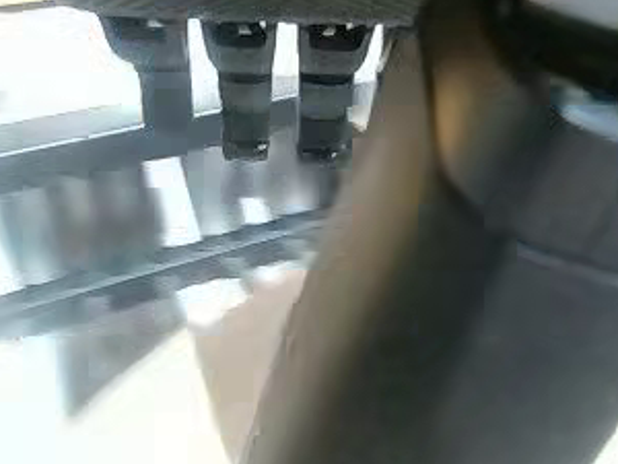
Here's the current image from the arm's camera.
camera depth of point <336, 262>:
70 mm
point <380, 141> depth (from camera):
64 mm
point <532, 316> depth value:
57 mm
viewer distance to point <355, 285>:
66 mm
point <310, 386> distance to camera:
75 mm
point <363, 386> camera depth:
67 mm
